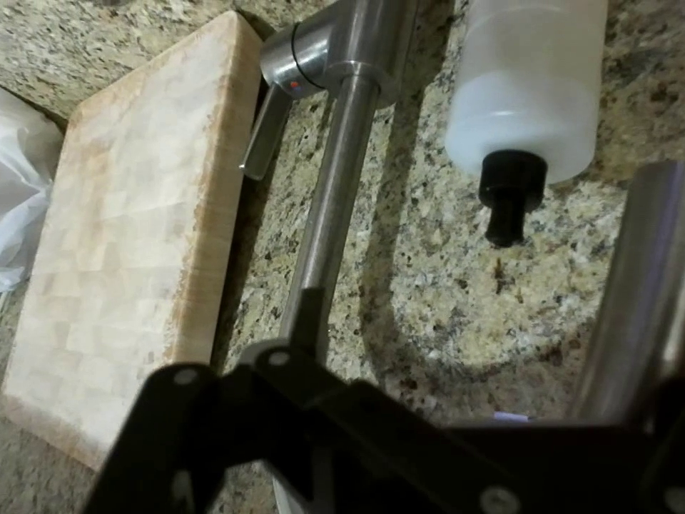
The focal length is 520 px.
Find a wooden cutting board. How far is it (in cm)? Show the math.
Location: (128, 273)
Endpoints: (83, 462), (191, 34)
Size in pixels = sqrt((191 - 83)^2 + (462 - 34)^2) = 441 px
Physical size ≈ 37.5 cm
Distance from the camera = focal length * physical size / size in pixels = 520 * 37.5 / 441 = 44.2 cm
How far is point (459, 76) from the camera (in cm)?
22.8
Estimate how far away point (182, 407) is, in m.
0.097
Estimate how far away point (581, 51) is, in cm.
21.2
